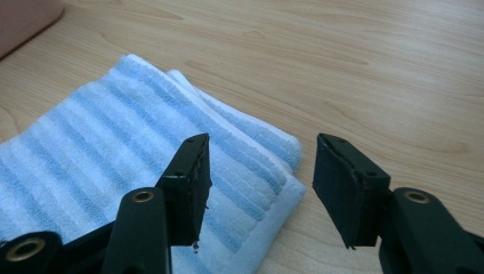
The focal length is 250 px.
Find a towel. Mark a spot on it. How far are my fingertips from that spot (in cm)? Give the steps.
Where the fingertips would meet: at (261, 151), depth ≈ 11.2 cm
Towel: at (95, 151), depth ≈ 14.1 cm
Forward = object depth - fingertip depth = 14.1 - 11.2 = 2.9 cm
Right of the fingertips ≈ -9.2 cm
Down from the fingertips ≈ 0.2 cm
Distance = √(forward² + right² + down²) = √(2.9² + (-9.2)² + 0.2²) = 9.6 cm
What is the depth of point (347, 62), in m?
0.210
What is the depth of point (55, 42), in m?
0.219
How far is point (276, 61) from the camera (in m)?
0.209
